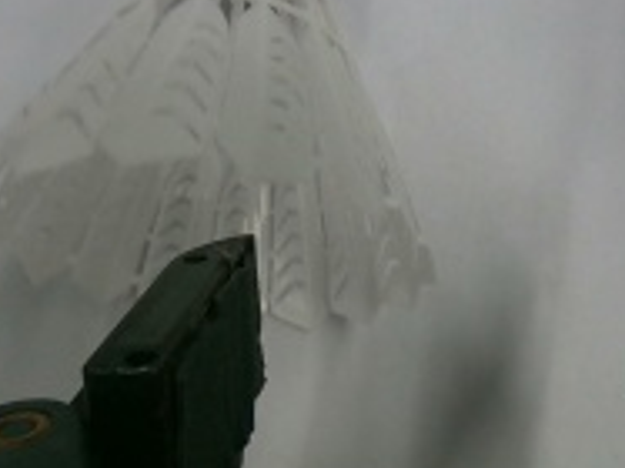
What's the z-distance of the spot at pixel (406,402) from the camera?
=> 13.2cm
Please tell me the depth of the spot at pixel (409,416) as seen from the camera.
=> 13.1cm
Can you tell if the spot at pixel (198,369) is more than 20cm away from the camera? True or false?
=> false
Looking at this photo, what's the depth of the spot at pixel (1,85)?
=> 14.0cm
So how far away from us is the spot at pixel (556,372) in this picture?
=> 13.1cm
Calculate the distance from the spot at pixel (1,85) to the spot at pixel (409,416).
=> 9.6cm
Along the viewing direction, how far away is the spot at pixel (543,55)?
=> 13.8cm
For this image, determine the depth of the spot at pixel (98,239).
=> 12.1cm
